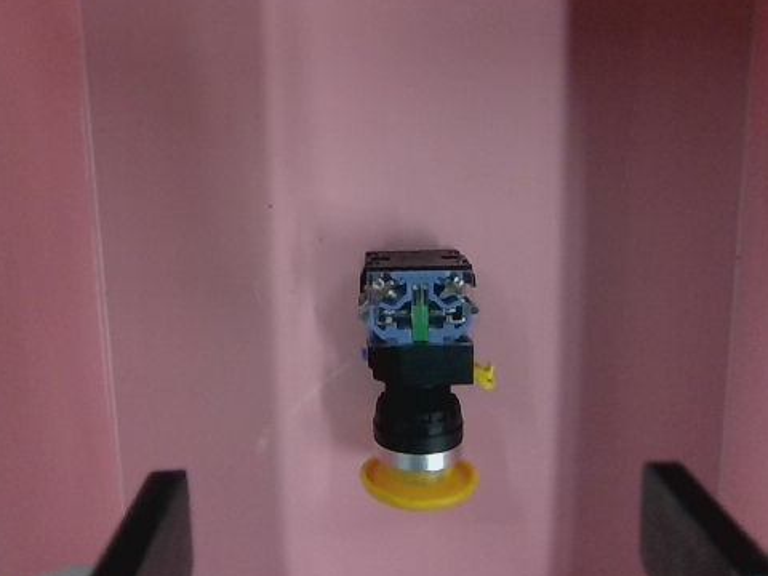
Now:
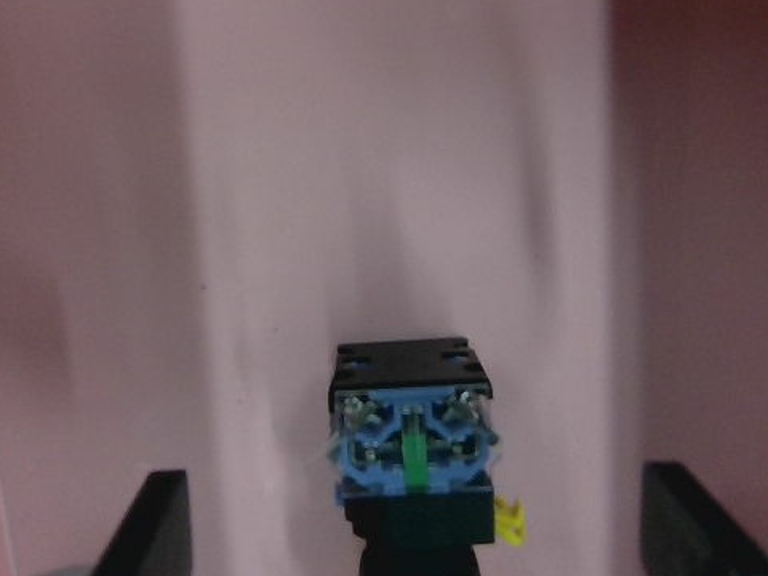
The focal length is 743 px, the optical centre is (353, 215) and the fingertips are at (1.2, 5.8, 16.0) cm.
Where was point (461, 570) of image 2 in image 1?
[448, 405]
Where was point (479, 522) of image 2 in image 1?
[463, 368]
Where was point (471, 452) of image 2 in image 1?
[459, 318]
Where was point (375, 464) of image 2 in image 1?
[391, 325]
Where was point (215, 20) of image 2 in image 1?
[290, 14]
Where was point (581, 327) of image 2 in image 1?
[541, 244]
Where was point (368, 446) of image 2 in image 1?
[387, 312]
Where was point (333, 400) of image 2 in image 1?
[364, 281]
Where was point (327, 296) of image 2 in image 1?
[359, 218]
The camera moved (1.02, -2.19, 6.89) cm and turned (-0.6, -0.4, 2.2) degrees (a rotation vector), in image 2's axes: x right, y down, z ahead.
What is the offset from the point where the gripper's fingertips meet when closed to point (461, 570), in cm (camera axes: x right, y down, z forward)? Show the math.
Match in image 1: (448, 405)
Lens distortion: small
Corrected for the turn = (448, 405) rotated by (0.6, 0.4, -2.2) degrees = (460, 393)
Disparity in y = 393 - 570 = -177 px
Pixels from centre = 393 - 215 = 178 px
Depth = (focal length × move down - pixels from centre × move ahead) / disparity = (743 × (-2.19) - 178 × 6.89) / (-177) = (-1627.17 - 1226.42) / (-177) = -2853.59 / (-177) = 16.1 cm
Right of the camera = (x - centre x) × depth / focal length = (461 - 353) × 16.1 / 743 = 2.3 cm
Down from the camera = (y - centre y) × depth / focal length = (570 - 215) × 16.1 / 743 = 7.7 cm
Offset = (right, down, depth) - fingertips = (2.3, 7.7, 16.1) - (1.2, 5.8, 16.0) = (1.1, 1.9, 0.1) cm
Between the fingers? no
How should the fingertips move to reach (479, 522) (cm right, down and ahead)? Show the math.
Match in image 1: (463, 368)
Lens distortion: small
Corrected for the turn = (463, 368) rotated by (0.6, 0.4, -2.2) degrees = (474, 356)
Disparity in y = 356 - 522 = -166 px
Pixels from centre = 356 - 215 = 141 px
Depth = (focal length × move down - pixels from centre × move ahead) / disparity = (743 × (-2.19) - 141 × 6.89) / (-166) = (-1627.17 - 971.49) / (-166) = -2598.66 / (-166) = 15.7 cm
Right of the camera = (x - centre x) × depth / focal length = (479 - 353) × 15.7 / 743 = 2.7 cm
Down from the camera = (y - centre y) × depth / focal length = (522 - 215) × 15.7 / 743 = 6.5 cm
Offset = (right, down, depth) - fingertips = (2.7, 6.5, 15.7) - (1.2, 5.8, 16.0) = (1.5, 0.7, -0.3) cm
Between the fingers? yes
